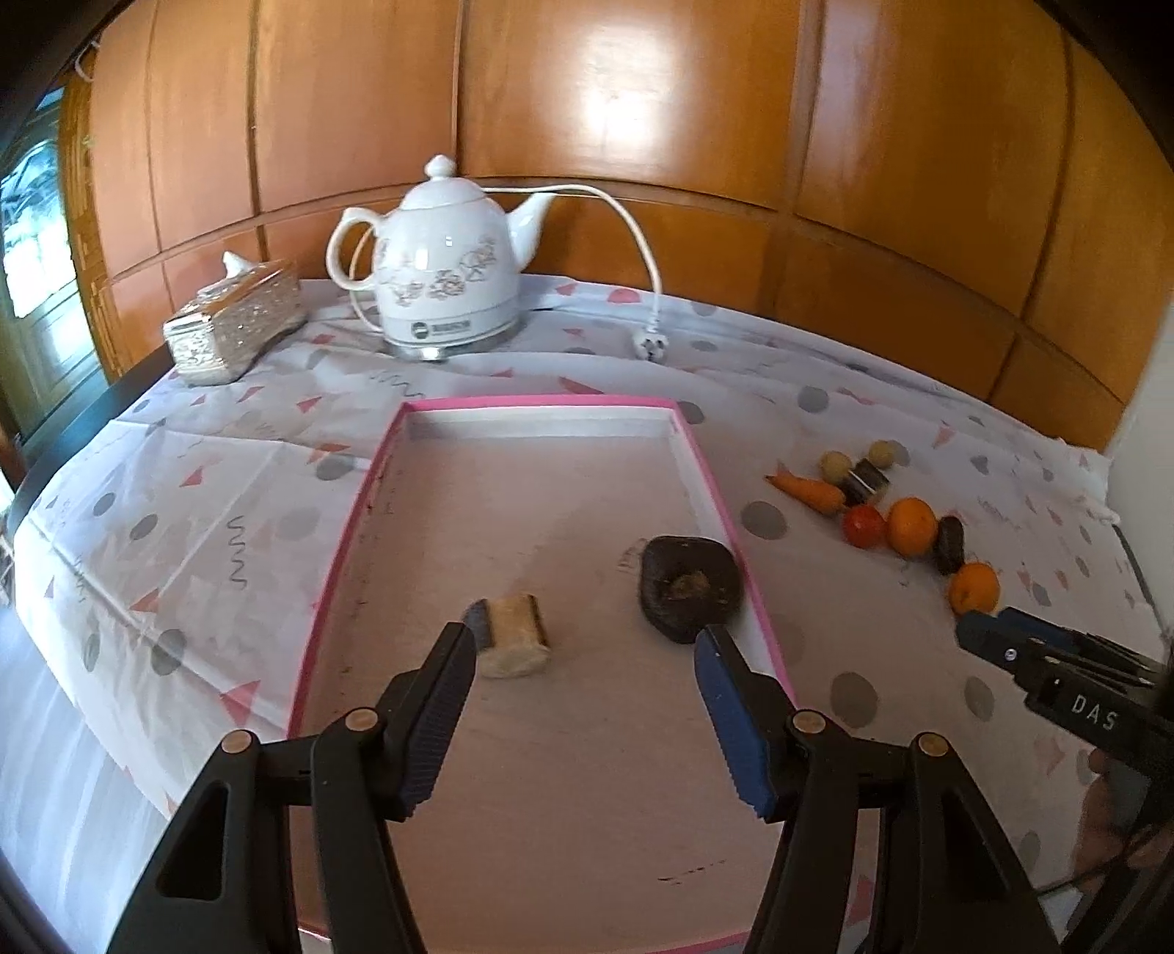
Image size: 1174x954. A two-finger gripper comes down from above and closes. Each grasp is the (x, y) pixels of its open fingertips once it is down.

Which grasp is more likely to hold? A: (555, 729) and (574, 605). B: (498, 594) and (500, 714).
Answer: B

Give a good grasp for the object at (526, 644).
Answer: [[493, 585], [542, 724]]

